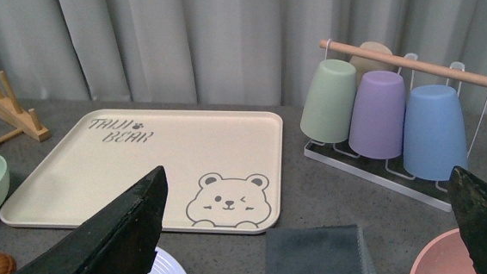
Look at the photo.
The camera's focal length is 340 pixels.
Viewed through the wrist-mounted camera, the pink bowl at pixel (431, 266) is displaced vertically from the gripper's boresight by 22 centimetres down.
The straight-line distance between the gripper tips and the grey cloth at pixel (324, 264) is 33 centimetres.
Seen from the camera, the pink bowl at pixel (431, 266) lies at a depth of 32 centimetres.
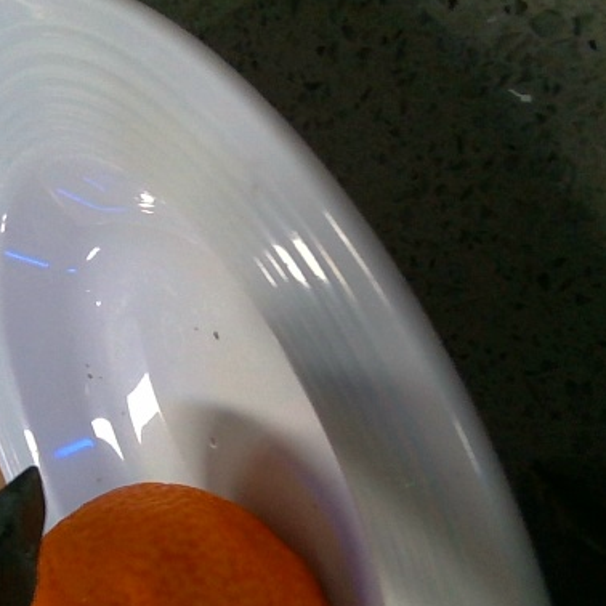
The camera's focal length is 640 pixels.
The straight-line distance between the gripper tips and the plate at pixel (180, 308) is 6 centimetres.
